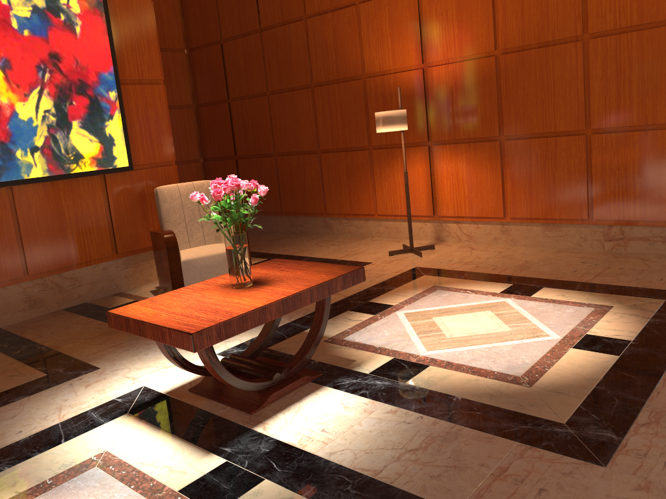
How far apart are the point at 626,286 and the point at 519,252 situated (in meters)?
1.38

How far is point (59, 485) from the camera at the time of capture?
2.34m

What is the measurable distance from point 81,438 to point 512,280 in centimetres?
324

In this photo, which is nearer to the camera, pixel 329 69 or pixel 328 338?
pixel 328 338

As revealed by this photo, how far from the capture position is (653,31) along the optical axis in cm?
457

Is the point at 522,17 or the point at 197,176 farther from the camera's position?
the point at 197,176

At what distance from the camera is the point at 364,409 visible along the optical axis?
270 centimetres

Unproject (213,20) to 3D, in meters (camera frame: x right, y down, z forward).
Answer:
(-1.65, -2.85, 7.96)

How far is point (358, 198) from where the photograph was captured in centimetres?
687

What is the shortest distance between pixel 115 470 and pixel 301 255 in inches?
157

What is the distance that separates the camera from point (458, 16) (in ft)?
18.4

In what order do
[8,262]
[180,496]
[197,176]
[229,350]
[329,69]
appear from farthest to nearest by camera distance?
[197,176] > [329,69] > [8,262] > [229,350] > [180,496]

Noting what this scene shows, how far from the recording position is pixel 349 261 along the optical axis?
5.78 m

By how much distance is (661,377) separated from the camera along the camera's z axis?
107 inches

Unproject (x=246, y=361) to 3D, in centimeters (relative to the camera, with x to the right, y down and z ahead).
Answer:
(-48, 74, 316)

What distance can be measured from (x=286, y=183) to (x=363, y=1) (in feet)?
8.17

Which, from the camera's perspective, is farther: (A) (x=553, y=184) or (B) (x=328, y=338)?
(A) (x=553, y=184)

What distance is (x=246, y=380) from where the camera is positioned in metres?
2.85

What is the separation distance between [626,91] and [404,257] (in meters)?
2.43

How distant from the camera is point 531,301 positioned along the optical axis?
3993mm

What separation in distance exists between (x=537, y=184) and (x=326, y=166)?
8.65 feet

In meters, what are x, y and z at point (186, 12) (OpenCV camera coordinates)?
(-2.12, -3.10, 8.32)

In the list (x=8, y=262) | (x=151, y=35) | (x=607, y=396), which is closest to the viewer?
(x=607, y=396)
